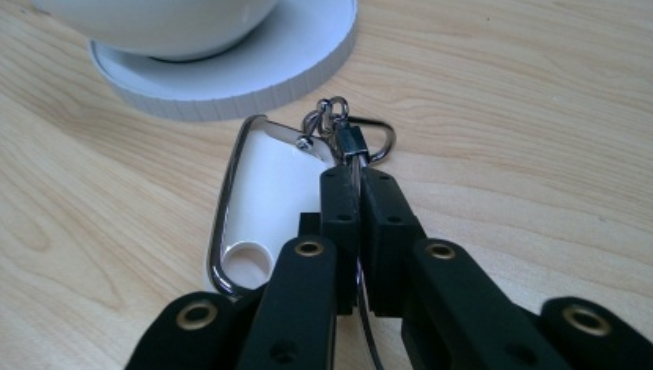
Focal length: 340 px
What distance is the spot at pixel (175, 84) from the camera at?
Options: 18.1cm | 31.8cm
18.1cm
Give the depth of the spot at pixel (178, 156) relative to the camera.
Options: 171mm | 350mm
171mm
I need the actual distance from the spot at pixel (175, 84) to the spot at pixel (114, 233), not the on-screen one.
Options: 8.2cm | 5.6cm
8.2cm
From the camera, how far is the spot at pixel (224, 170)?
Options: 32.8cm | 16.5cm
16.5cm
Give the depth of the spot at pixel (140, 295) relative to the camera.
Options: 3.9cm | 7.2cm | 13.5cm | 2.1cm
13.5cm
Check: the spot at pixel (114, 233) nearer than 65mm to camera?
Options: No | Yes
No
